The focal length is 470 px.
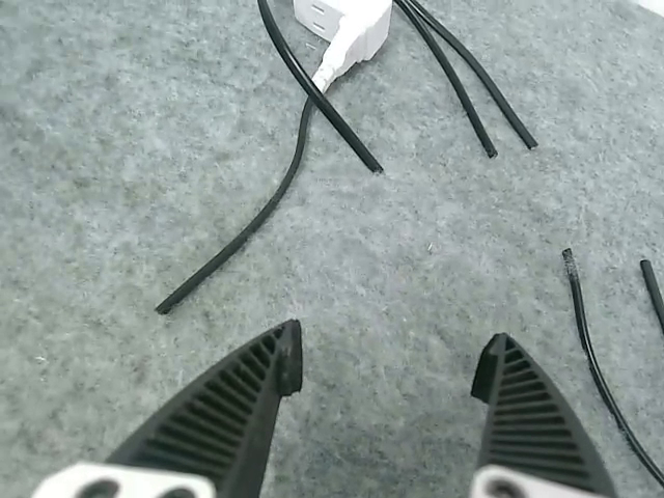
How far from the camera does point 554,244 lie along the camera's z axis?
21.6 cm

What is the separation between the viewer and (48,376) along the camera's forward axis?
14.7 cm

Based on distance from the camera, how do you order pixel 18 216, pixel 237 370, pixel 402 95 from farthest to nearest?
pixel 402 95, pixel 18 216, pixel 237 370

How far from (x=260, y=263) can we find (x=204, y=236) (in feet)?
0.077

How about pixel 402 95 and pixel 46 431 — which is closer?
pixel 46 431

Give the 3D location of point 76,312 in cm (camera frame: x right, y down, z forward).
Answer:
(-8.8, 2.1, 15.7)

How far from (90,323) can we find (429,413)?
4.77 inches

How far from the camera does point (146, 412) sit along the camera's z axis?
0.150 meters

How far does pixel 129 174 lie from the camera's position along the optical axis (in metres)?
0.181

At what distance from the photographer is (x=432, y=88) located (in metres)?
0.240

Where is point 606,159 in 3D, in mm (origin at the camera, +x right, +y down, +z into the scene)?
(140, -48, 249)

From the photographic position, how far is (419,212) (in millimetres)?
205

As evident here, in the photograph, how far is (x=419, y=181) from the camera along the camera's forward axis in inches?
8.36

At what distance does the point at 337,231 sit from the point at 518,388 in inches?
4.00

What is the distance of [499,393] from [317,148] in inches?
5.27

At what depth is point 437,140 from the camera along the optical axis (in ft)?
0.738

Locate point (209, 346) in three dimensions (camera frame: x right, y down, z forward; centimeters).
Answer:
(-4.6, 3.3, 16.2)

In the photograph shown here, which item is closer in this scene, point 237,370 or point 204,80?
point 237,370

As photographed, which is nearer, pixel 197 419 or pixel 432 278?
pixel 197 419

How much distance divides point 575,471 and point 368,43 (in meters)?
0.201

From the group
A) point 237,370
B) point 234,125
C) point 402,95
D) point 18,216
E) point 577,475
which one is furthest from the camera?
point 402,95

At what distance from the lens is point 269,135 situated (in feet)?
0.668

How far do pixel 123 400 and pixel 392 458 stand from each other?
0.091 metres
